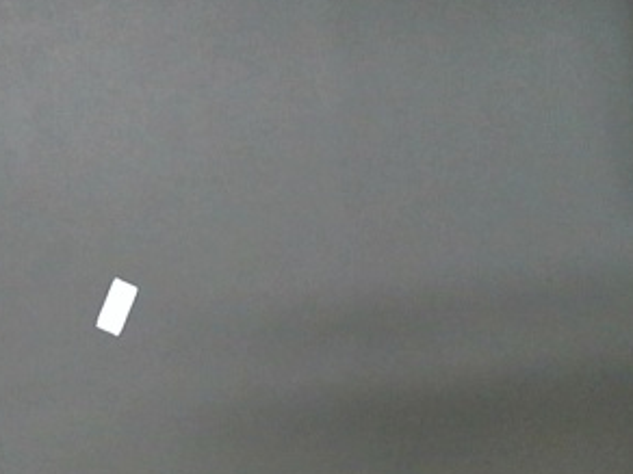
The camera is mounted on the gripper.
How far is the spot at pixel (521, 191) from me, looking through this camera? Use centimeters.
57.3
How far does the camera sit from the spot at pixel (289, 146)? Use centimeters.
55.3
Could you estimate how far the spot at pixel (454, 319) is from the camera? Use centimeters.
57.9
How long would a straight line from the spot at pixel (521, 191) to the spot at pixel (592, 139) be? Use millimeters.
56
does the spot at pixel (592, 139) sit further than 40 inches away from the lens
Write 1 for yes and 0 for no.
0
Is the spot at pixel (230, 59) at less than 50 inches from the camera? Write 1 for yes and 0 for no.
1
